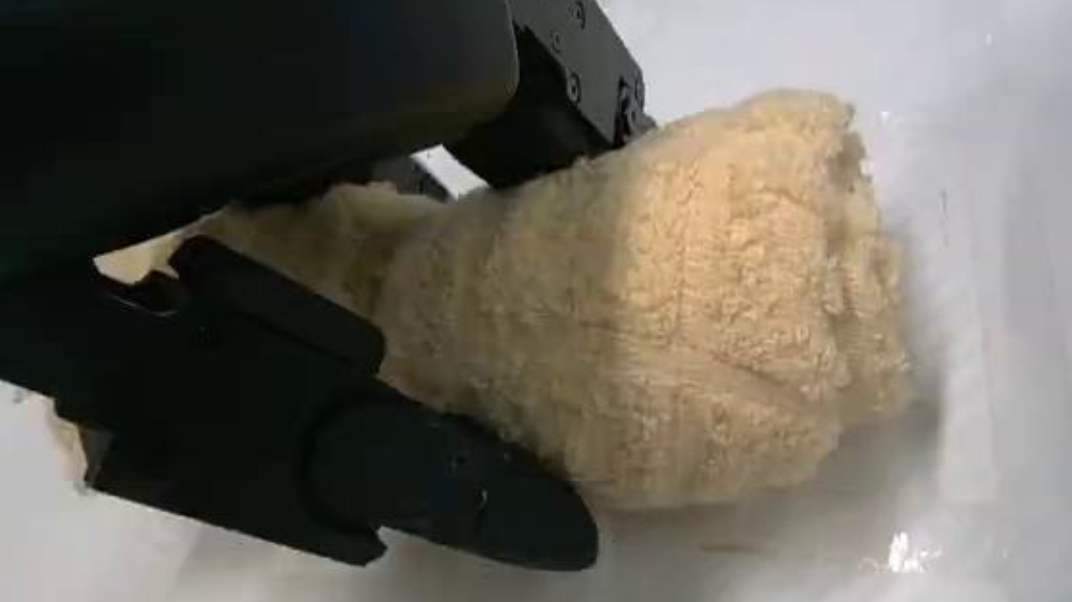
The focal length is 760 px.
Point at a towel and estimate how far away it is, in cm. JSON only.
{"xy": [713, 314], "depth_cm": 10.6}
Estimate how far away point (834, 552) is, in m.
0.122
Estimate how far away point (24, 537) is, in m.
0.220
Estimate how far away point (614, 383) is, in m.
0.110
